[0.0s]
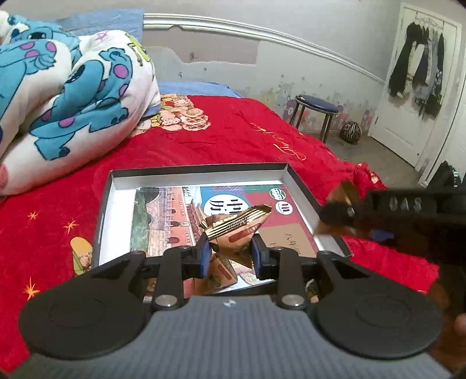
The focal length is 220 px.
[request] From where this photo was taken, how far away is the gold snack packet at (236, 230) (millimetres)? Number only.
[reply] 142
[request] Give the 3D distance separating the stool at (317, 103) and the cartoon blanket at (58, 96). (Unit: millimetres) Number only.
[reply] 1327
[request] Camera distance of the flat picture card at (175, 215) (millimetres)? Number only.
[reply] 308
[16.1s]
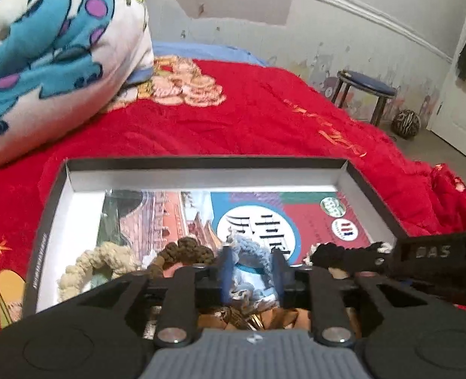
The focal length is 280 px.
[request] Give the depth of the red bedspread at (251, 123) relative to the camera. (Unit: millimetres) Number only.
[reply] 430
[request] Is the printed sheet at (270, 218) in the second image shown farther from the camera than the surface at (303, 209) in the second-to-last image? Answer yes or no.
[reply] No
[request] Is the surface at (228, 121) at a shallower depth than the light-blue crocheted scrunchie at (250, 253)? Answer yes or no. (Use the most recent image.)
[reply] No
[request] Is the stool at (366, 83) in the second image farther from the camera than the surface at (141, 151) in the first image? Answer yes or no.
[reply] Yes
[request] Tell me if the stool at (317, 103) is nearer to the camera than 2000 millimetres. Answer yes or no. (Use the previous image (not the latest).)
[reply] Yes
